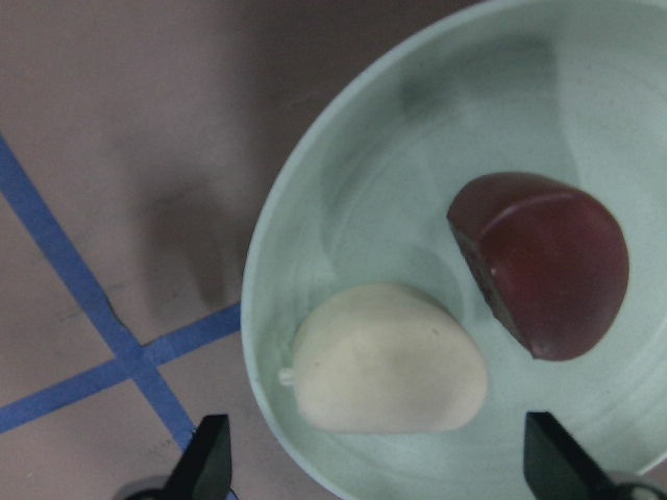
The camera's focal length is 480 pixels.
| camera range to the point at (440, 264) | 176 mm |
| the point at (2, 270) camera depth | 158 mm |
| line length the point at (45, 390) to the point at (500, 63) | 194 mm |
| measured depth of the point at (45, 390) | 176 mm |
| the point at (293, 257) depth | 158 mm |
